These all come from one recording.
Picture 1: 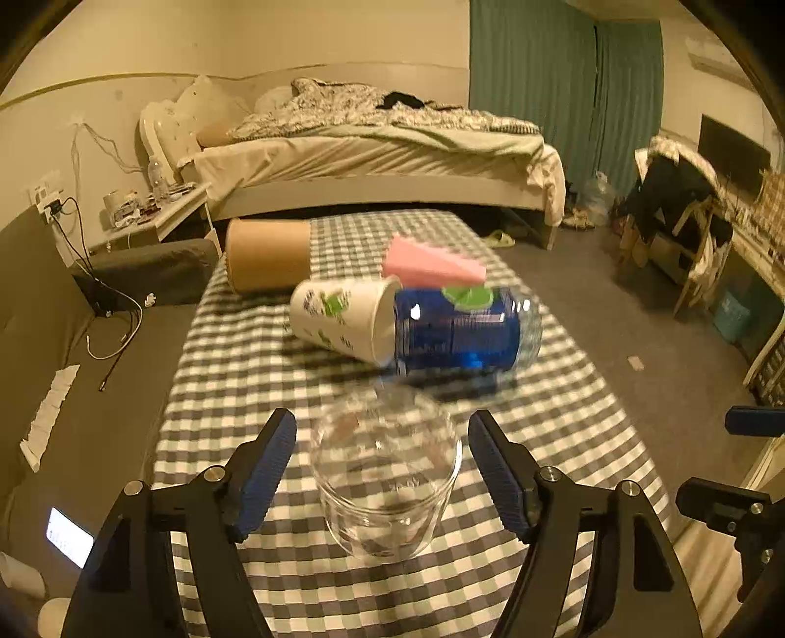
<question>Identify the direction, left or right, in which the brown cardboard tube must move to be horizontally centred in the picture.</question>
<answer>right</answer>
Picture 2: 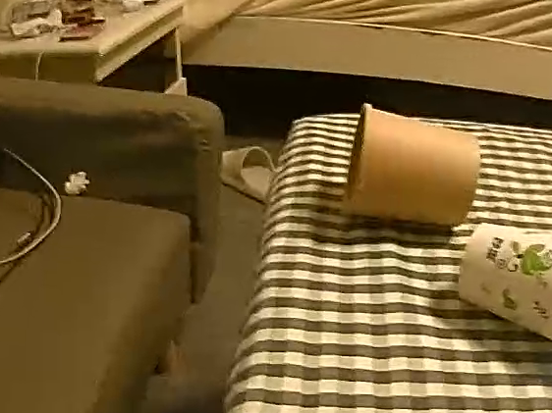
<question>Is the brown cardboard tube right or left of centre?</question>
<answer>right</answer>
